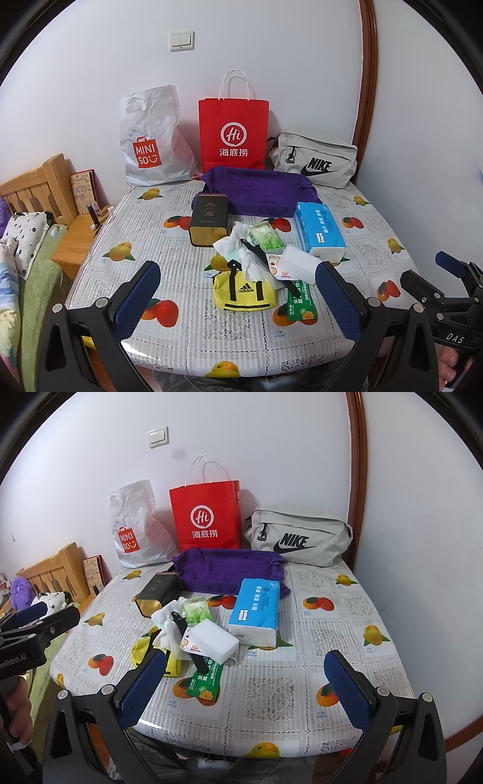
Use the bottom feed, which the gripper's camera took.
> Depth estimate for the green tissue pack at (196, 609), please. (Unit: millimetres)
From the lens, the green tissue pack at (196, 609) is about 397 millimetres away.
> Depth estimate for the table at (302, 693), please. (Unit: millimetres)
From the lens, the table at (302, 693) is about 268 millimetres away.
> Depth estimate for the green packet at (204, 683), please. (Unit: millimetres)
From the lens, the green packet at (204, 683) is about 289 millimetres away.
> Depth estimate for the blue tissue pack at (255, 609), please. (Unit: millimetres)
From the lens, the blue tissue pack at (255, 609) is about 355 millimetres away.
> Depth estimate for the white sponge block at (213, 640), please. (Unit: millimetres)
From the lens, the white sponge block at (213, 640) is about 311 millimetres away.
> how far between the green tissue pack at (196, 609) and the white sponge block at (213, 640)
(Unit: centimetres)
The green tissue pack at (196, 609) and the white sponge block at (213, 640) are 11 centimetres apart.
